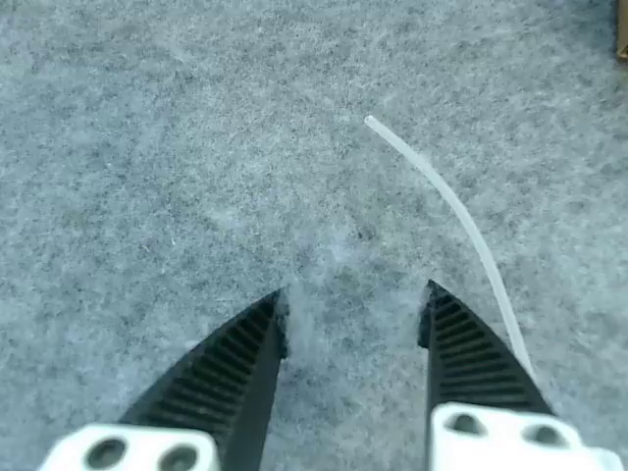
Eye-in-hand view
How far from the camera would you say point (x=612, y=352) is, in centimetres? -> 12.5 cm from the camera.
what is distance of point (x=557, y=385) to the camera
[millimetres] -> The depth is 125 mm.
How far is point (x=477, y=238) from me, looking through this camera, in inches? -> About 5.4 in from the camera.
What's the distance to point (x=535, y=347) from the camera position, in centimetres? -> 12.8 cm or so.
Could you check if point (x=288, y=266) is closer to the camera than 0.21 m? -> Yes.
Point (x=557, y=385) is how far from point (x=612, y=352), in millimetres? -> Estimated: 18 mm.
